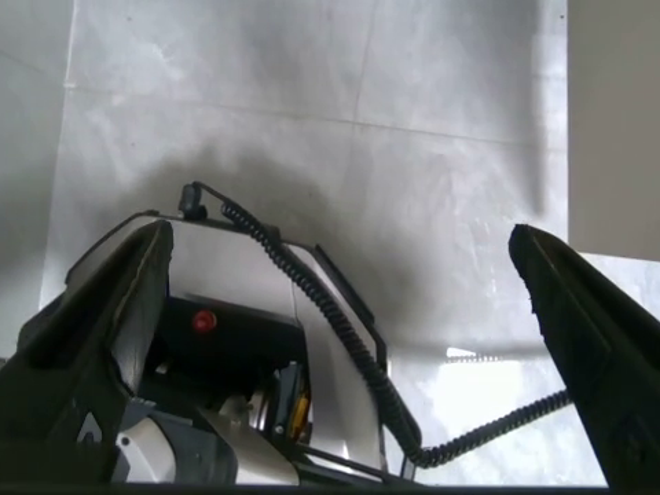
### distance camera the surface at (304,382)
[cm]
54.9 centimeters

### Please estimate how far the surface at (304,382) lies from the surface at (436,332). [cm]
29.7 centimeters

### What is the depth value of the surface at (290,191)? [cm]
78.2 centimeters

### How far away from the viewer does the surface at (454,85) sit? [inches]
29.1 inches

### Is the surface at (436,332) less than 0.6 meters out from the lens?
no

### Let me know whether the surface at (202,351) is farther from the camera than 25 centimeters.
yes

